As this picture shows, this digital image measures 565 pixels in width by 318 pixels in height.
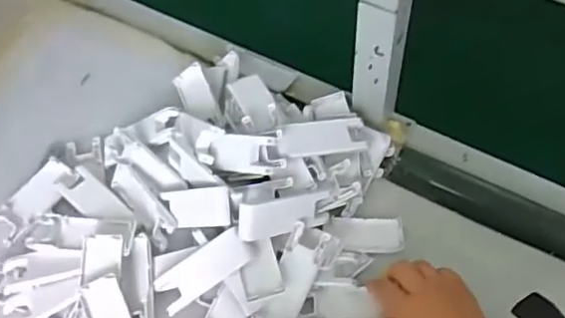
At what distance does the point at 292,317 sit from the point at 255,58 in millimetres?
351

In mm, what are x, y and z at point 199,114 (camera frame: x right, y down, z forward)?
(-93, -50, 666)

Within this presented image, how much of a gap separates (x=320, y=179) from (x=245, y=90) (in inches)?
5.58

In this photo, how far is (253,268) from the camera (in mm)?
558

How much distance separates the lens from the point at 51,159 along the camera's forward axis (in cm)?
66.4

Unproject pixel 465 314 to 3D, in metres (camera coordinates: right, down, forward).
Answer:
(0.161, 0.137, 0.498)

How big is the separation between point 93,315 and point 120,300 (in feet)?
0.095

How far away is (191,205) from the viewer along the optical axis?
59.9cm

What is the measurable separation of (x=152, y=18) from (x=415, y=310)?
1.706 feet

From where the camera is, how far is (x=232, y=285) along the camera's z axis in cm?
55.4

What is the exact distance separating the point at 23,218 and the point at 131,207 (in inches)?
4.32

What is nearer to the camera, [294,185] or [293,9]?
[294,185]

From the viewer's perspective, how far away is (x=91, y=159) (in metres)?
0.684

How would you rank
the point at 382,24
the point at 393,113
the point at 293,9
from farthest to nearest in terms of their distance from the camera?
the point at 293,9
the point at 393,113
the point at 382,24

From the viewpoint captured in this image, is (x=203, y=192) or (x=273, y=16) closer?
(x=203, y=192)

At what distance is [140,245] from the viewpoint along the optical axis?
1.975ft

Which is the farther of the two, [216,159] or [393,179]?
[393,179]

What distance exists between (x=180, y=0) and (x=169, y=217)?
1.547 ft

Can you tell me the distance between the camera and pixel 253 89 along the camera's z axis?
662 mm

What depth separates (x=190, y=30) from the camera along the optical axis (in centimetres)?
78.1

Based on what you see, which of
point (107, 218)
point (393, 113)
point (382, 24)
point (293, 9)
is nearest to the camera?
point (382, 24)

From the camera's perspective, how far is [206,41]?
2.533 feet

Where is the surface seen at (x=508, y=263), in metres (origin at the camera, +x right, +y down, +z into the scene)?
(0.233, 0.107, 0.582)
